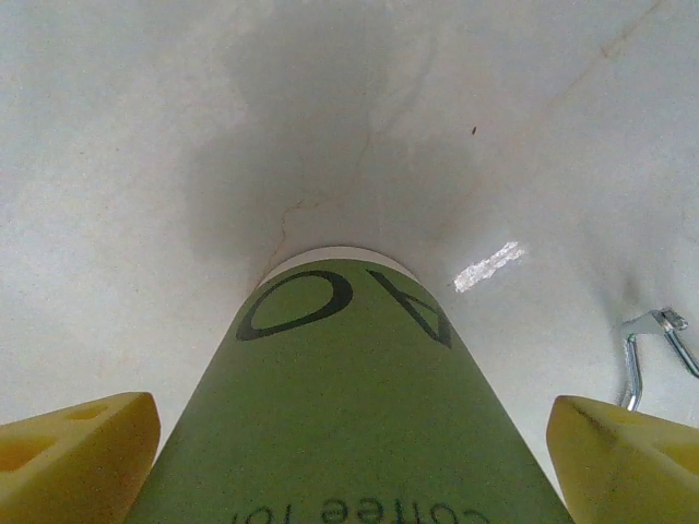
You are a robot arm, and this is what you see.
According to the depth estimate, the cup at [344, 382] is 7 centimeters from the camera.
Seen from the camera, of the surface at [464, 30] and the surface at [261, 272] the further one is the surface at [261, 272].
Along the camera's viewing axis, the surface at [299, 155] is 11 centimeters out.
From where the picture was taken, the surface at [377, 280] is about 10 centimeters away.
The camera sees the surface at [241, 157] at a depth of 11 centimeters.
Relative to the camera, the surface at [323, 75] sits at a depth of 11 centimeters.
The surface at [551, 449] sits 9 centimeters from the camera.
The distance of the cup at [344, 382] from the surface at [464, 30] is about 9 centimeters.
